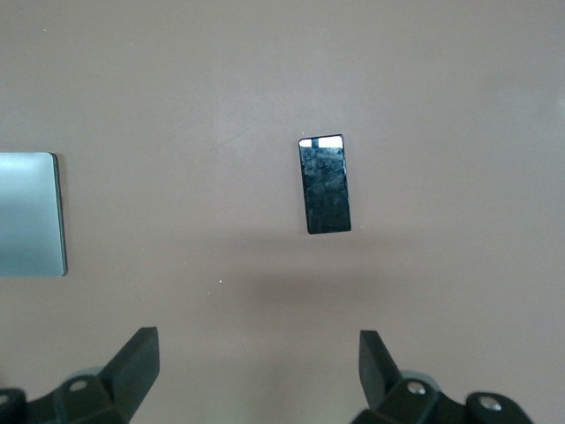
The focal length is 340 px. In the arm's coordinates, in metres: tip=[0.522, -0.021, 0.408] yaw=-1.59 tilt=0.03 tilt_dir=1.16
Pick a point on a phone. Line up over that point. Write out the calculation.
Phone: at (325, 184)
Spot straight below the gripper: (283, 223)
Error right in the image ≈ 0.068 m
Error up in the image ≈ 0.065 m
Image right, in the arm's axes = (cos(yaw), sin(yaw)) = (cos(-1.59), sin(-1.59)) = (-0.019, -1.000)
Image up, in the arm's axes = (-sin(yaw), cos(yaw)) = (1.000, -0.019)
Move = error right × image right + error up × image up = 0.068 × (-0.019, -1.000) + 0.065 × (1.000, -0.019) = (0.064, -0.069) m
Goal = tip + move = (0.522, -0.021) + (0.064, -0.069) = (0.586, -0.090) m
Length of the move = √(0.064² + (-0.069)²) = 0.094 m
Lined up to begin with (within 0.02 m)? 0.094 ≥ 0.02, so no
